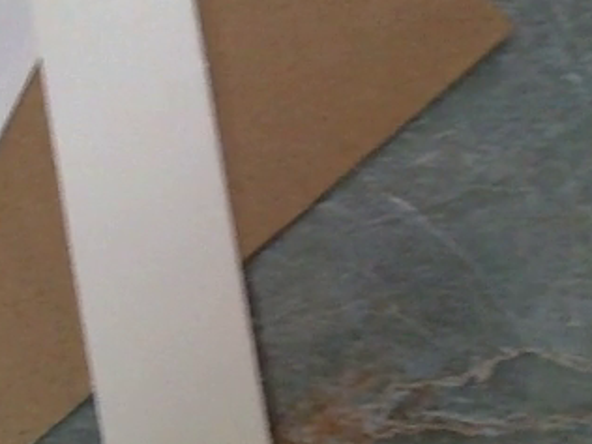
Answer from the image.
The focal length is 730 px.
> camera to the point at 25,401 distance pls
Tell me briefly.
The depth of the point at 25,401 is 109mm.
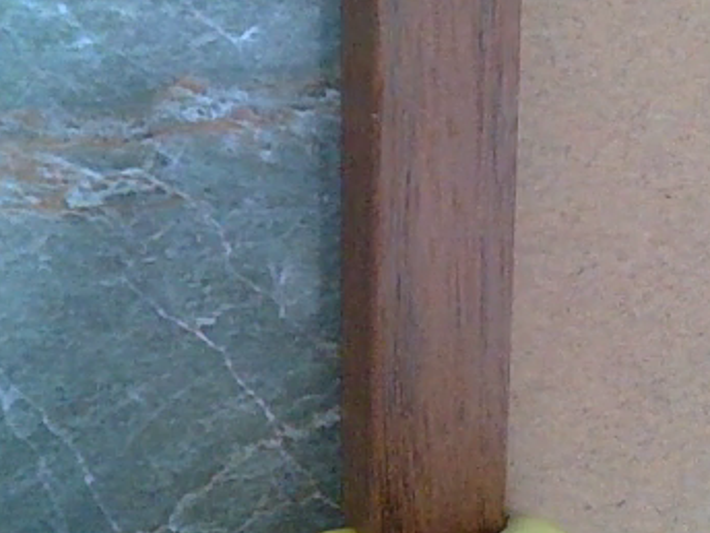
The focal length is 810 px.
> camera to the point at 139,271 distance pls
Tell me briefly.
The depth of the point at 139,271 is 90mm.
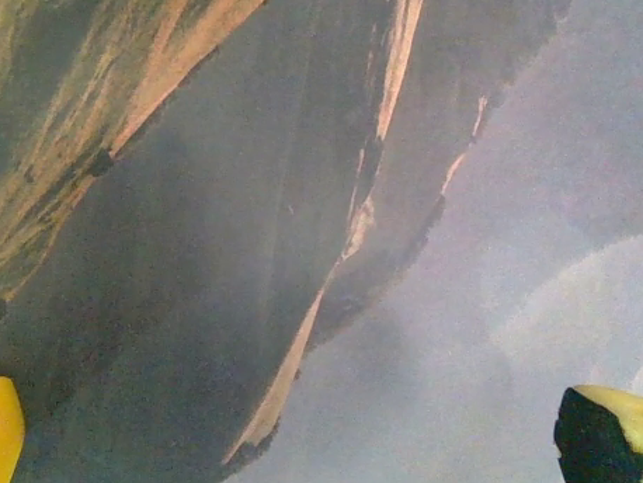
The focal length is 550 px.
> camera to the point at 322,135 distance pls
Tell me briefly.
The depth of the point at 322,135 is 109mm.
